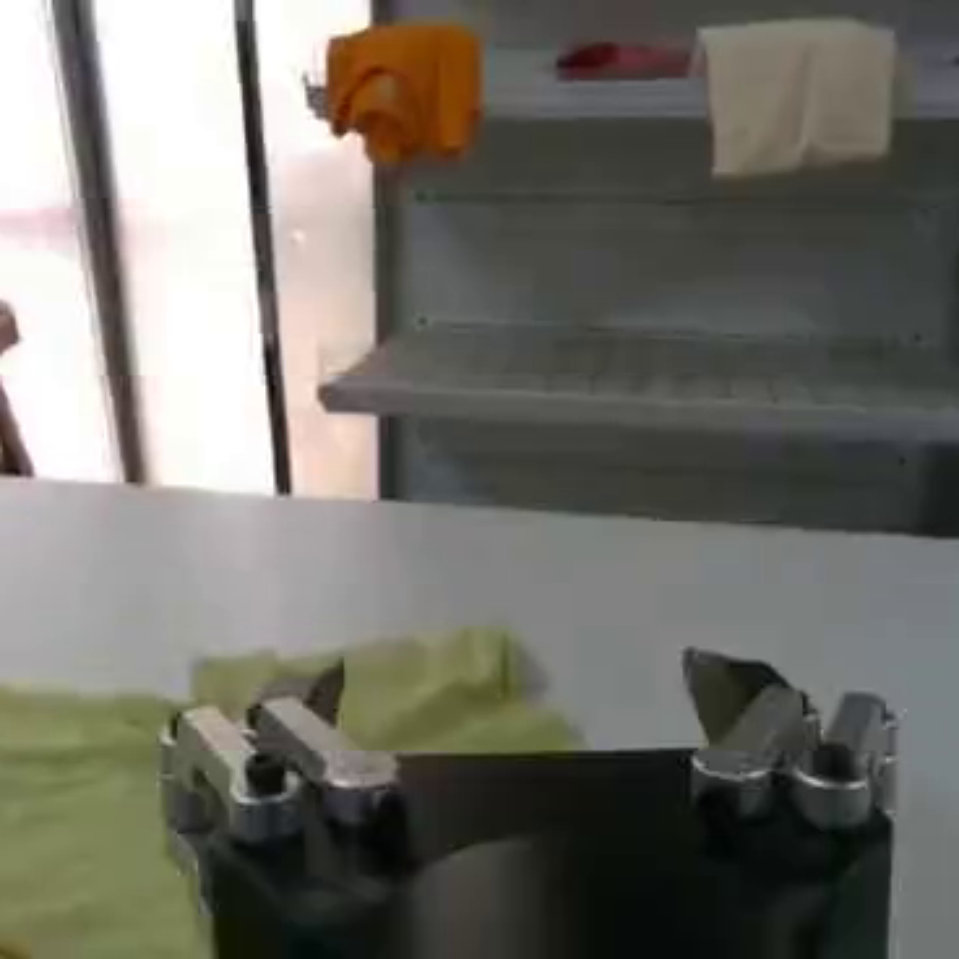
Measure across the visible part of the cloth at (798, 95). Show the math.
True span ≈ 19.1 cm
Opposite edges: (710, 104), (892, 86)
Span in pixels = √((892 − 710)² + (104 − 86)²) = 183 px
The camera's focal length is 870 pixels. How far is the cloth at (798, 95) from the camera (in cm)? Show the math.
Distance = focal length × true span / span in pixels = 870 × 19.1 / 183 = 90.8 cm
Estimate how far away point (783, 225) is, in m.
1.322
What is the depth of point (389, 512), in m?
0.571
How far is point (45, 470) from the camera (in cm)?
203.3
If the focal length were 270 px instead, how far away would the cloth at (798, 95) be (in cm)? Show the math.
Distance = focal length × true span / span in pixels = 270 × 19.1 / 183 = 28.2 cm
